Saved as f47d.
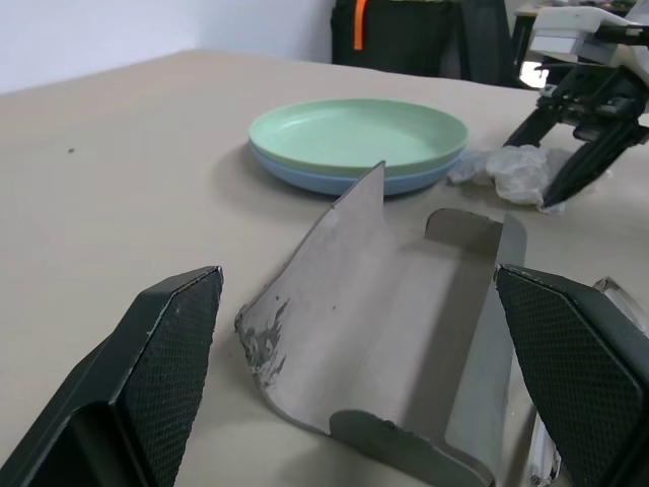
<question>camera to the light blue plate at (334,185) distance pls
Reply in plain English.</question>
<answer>Somewhere near 261 millimetres.</answer>
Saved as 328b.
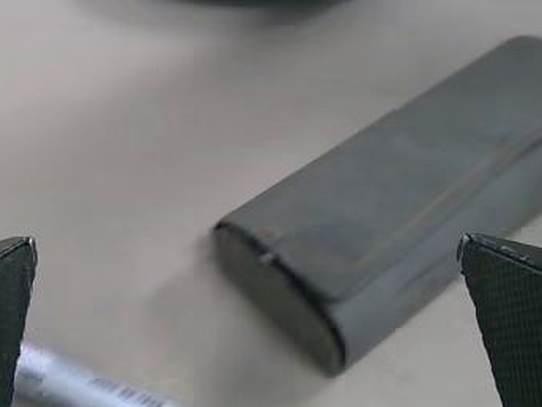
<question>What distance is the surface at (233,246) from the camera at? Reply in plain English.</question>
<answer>I'd say 196 millimetres.</answer>
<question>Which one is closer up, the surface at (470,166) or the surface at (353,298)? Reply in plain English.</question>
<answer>The surface at (353,298) is closest.</answer>
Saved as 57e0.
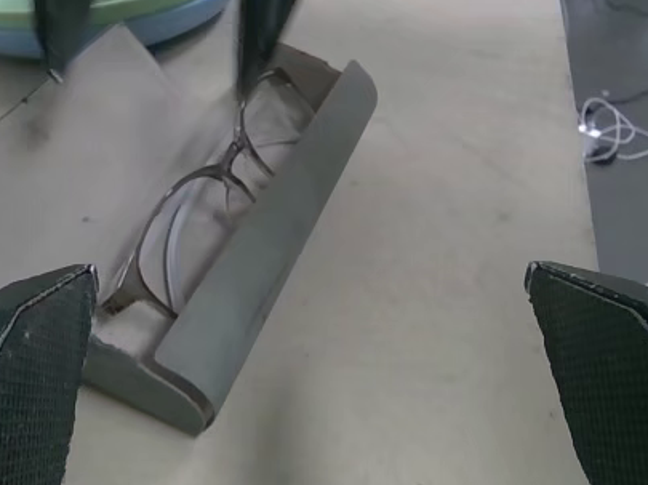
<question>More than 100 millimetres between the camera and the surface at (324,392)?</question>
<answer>Yes</answer>
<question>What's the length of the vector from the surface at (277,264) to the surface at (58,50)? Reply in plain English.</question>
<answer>Close to 96 millimetres.</answer>
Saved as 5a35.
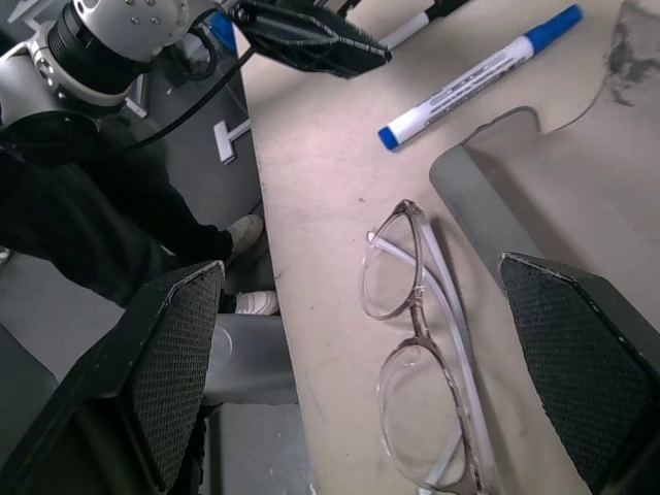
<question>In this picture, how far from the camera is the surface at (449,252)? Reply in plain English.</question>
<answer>193 millimetres from the camera.</answer>
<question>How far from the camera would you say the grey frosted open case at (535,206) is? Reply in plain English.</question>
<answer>I'd estimate 181 millimetres.</answer>
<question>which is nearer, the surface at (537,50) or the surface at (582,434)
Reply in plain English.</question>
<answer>The surface at (582,434), by the look of it.</answer>
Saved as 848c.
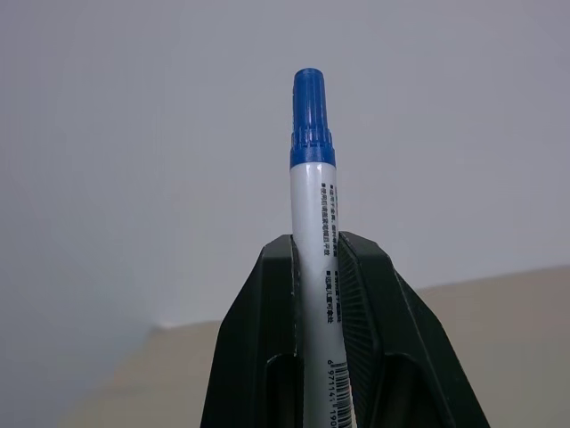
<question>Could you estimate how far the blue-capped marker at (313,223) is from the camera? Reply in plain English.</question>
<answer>The camera is 93 millimetres from the blue-capped marker at (313,223).</answer>
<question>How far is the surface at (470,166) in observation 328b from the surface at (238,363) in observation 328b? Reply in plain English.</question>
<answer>My estimate is 98 millimetres.</answer>
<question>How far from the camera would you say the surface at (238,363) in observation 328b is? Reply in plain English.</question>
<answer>About 184 millimetres.</answer>
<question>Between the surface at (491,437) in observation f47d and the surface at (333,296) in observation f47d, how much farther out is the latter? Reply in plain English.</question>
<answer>71 millimetres.</answer>
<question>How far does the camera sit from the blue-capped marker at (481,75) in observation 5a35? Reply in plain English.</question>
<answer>Roughly 241 millimetres from the viewpoint.</answer>
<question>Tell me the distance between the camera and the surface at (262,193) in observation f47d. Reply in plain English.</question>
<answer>It's 285 millimetres away.</answer>
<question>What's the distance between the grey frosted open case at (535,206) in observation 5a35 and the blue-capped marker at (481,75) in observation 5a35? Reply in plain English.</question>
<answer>Somewhere around 103 millimetres.</answer>
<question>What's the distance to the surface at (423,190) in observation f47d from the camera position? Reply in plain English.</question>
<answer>288 millimetres from the camera.</answer>
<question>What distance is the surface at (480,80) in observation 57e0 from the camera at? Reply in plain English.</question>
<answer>Approximately 302 millimetres.</answer>
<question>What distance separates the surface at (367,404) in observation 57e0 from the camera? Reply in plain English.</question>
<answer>About 177 millimetres.</answer>
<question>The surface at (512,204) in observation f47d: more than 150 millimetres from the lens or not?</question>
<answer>Yes</answer>
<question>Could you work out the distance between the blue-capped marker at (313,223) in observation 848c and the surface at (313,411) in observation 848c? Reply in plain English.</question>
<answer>My estimate is 47 millimetres.</answer>
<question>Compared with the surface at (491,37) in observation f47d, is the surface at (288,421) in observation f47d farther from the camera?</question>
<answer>No</answer>
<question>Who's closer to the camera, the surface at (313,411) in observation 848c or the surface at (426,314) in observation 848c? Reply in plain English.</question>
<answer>I'd say the surface at (426,314) in observation 848c.</answer>
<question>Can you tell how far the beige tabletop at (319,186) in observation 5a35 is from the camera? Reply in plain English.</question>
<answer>Somewhere near 270 millimetres.</answer>
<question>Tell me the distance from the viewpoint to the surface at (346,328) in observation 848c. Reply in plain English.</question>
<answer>76 millimetres from the camera.</answer>
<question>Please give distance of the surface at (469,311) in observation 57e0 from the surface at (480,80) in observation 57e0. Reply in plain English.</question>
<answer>It comes to 142 millimetres.</answer>
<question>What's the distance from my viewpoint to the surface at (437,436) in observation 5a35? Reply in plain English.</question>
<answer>Estimated at 160 millimetres.</answer>
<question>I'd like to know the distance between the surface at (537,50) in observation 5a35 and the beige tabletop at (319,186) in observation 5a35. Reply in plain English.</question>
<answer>Just about 150 millimetres.</answer>
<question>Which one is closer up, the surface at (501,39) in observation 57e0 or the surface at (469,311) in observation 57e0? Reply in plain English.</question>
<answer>The nearer one is the surface at (469,311) in observation 57e0.</answer>
